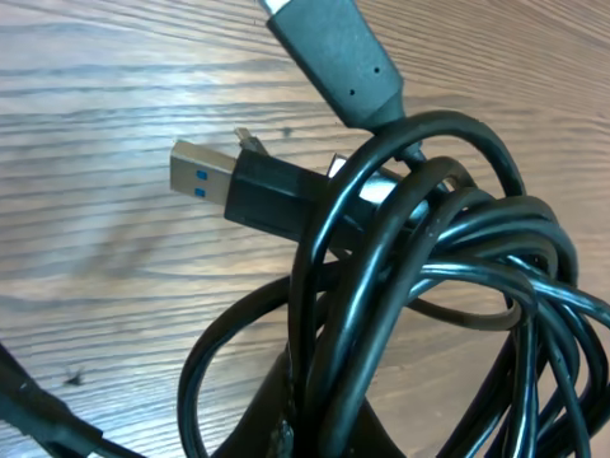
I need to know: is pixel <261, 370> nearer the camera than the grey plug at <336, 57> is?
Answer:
no
